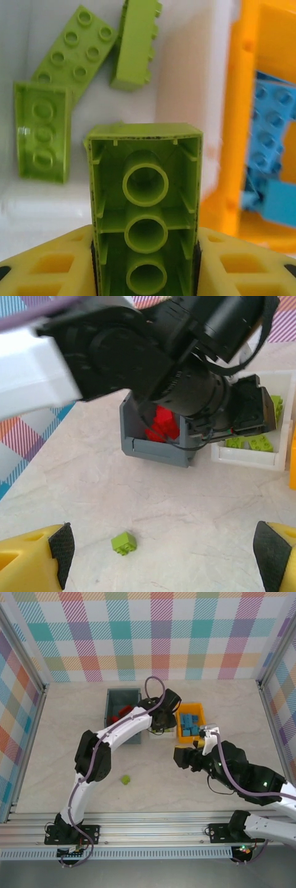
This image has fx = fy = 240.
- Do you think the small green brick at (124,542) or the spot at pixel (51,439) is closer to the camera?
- the small green brick at (124,542)
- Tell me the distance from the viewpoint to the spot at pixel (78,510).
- ~53.0 centimeters
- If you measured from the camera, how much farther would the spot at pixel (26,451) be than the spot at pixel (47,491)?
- ~17.4 centimeters
